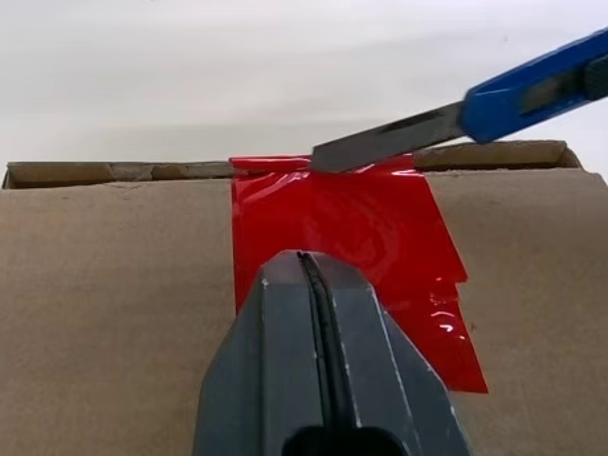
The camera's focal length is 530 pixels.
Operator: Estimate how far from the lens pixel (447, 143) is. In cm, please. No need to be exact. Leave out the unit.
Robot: 14
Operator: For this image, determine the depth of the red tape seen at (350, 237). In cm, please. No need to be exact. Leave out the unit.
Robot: 12
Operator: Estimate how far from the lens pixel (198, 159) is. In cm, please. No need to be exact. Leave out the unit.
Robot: 19
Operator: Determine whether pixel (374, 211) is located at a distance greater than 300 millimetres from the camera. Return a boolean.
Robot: false
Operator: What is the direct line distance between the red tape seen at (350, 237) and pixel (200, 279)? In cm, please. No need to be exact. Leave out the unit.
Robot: 3
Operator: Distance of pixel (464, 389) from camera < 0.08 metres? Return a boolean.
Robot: false
